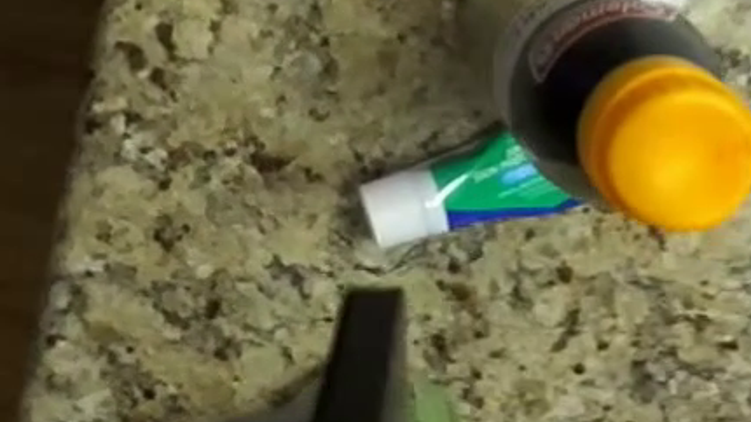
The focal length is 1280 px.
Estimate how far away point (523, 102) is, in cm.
30.4
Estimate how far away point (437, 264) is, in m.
0.458
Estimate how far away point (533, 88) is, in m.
0.300
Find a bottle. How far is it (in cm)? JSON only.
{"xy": [638, 133], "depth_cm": 25.1}
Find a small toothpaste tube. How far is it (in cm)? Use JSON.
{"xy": [482, 185], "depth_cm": 42.9}
